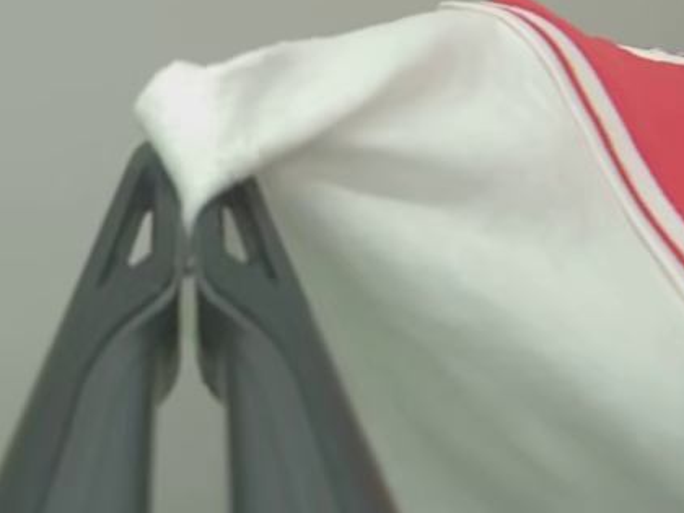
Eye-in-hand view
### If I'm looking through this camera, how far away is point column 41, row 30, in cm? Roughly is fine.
39 centimeters

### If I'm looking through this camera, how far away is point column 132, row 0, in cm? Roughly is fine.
40 centimeters

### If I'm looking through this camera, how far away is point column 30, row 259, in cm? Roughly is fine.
46 centimeters

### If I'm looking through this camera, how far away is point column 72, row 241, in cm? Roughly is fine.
46 centimeters

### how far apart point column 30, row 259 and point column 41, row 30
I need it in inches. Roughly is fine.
6 inches

